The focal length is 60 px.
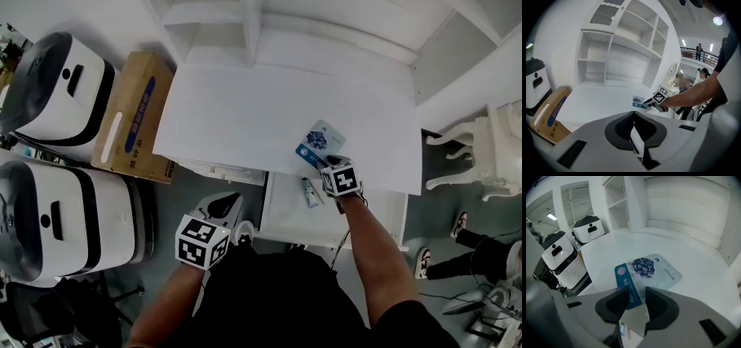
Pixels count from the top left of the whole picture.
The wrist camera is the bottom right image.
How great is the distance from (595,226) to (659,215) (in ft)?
3.319

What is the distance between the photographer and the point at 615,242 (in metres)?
0.301

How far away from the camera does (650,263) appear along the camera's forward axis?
0.506ft

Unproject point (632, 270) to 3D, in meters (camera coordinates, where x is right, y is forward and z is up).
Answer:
(-0.003, 0.144, -0.022)

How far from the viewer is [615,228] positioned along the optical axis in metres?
0.550

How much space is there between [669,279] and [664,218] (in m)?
0.518

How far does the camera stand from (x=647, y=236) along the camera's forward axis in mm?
317

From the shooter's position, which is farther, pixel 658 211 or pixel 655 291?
pixel 658 211

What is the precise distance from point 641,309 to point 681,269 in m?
0.139

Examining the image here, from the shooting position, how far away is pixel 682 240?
0.245 metres

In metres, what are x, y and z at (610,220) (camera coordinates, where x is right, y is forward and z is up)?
(-0.236, 0.465, 0.414)

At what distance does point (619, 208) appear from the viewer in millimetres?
445

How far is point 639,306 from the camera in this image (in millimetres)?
87

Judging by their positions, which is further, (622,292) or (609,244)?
(609,244)

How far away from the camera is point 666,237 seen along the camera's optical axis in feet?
0.953

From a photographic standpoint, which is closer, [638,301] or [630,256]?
[638,301]

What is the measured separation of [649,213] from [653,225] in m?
0.131
